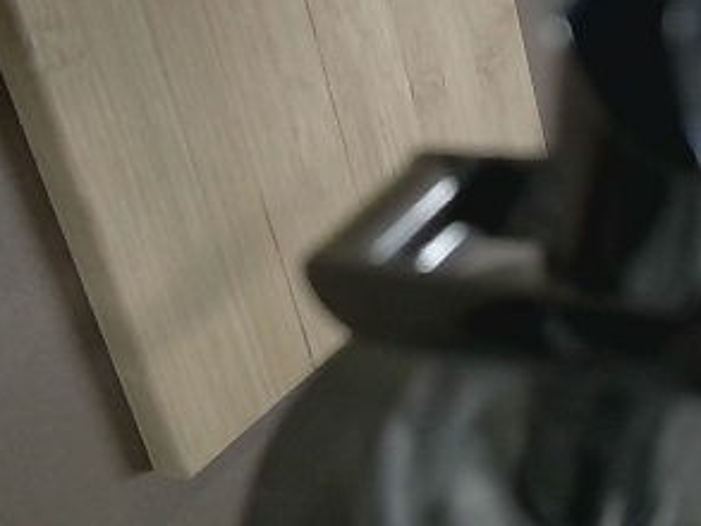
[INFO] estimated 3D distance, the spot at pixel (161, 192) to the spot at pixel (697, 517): 220 mm
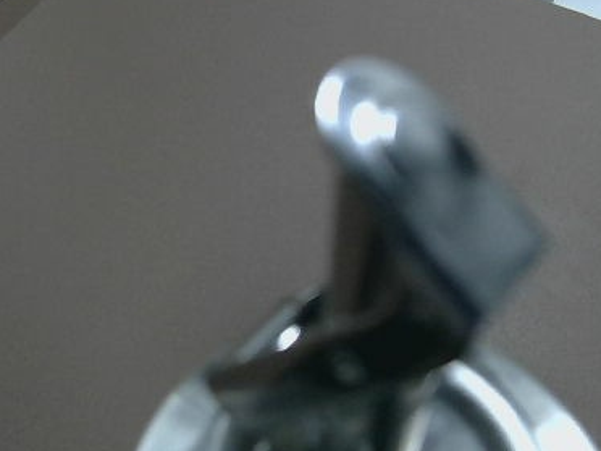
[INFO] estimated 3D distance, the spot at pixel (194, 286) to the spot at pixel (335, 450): 137 mm
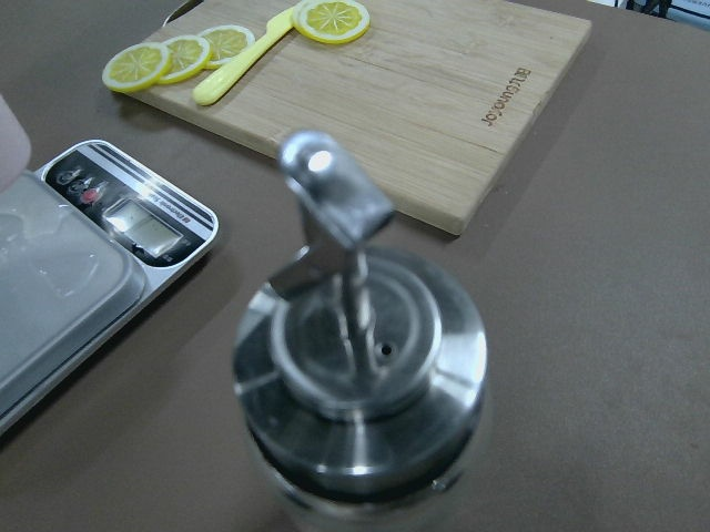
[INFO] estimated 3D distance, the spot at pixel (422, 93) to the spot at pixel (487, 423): 238 mm
